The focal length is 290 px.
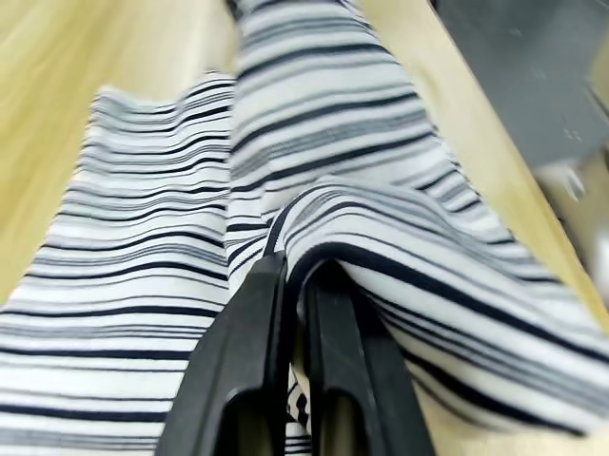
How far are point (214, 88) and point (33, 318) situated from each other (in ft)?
0.63

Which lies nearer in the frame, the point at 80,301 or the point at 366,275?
the point at 366,275

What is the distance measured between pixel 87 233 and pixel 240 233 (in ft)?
0.31

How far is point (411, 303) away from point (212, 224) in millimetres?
117

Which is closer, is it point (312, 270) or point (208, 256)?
point (312, 270)

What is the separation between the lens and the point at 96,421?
11.6 cm

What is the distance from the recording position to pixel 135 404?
11.9 centimetres

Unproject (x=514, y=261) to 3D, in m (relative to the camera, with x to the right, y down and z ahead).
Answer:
(0.108, 0.009, 0.151)

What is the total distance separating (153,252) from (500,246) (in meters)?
0.19

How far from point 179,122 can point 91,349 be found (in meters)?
0.16

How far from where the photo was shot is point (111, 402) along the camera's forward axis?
0.12 meters

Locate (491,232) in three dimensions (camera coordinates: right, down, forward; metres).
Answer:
(0.102, -0.006, 0.160)

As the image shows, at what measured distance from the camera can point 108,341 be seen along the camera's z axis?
131mm

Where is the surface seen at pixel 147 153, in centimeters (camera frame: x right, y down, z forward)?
(-11.0, -6.2, 19.7)

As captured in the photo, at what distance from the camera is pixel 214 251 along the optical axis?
0.15m

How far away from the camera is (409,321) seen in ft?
0.22

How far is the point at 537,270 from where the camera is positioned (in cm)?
15.4

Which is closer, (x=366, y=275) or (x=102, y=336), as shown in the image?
(x=366, y=275)

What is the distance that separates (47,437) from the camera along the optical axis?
11.2 cm

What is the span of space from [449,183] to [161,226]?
168mm

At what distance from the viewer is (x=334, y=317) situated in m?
0.06
